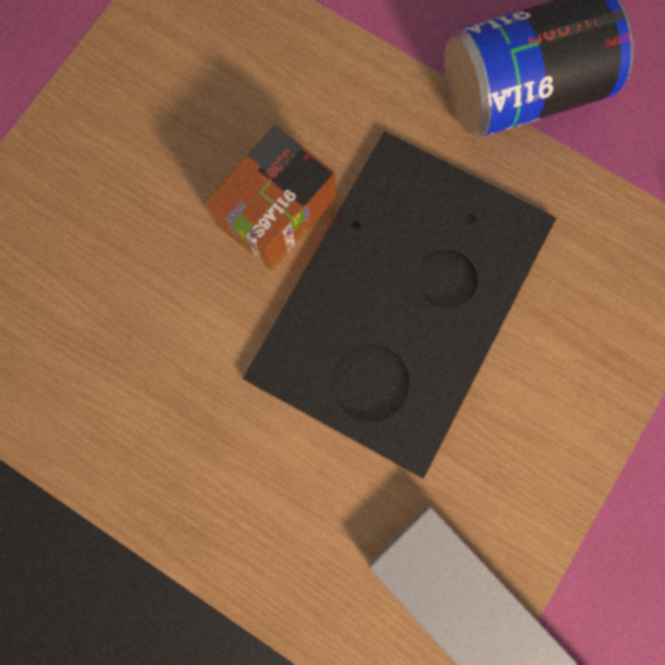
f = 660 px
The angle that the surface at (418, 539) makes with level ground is 0°.
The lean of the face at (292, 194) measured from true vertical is 90°.
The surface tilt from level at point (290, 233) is 90°.
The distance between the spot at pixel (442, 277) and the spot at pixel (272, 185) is 13.8 centimetres.
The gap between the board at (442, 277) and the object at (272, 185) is 0.8 centimetres.
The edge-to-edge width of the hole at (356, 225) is 0.7 centimetres.
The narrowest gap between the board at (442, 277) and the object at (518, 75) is 2.5 centimetres.
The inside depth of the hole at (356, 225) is 0.6 centimetres.
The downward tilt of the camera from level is 80°.
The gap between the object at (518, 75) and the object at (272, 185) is 10.6 centimetres.
